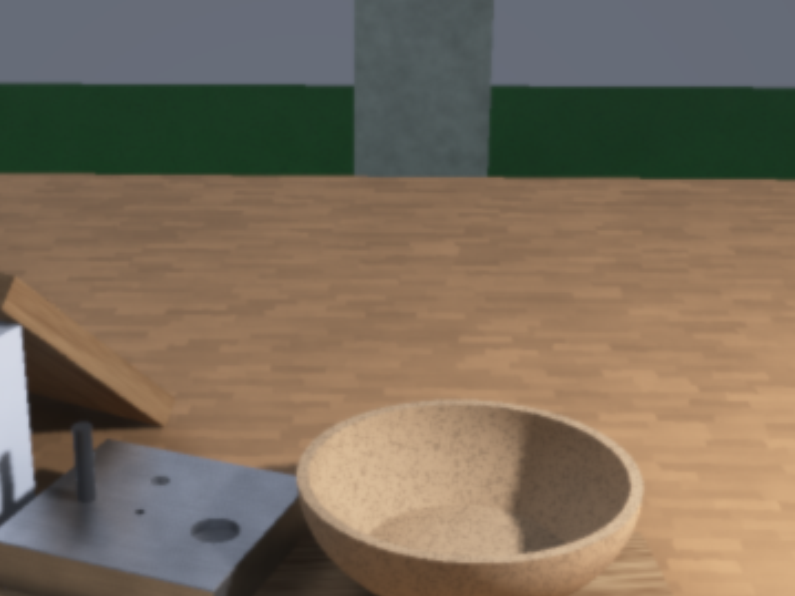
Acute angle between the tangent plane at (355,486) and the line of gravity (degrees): 35
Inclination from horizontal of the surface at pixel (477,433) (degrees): 72
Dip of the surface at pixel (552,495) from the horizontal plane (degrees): 49
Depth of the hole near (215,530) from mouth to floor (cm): 0.5
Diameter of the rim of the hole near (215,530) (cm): 1.9
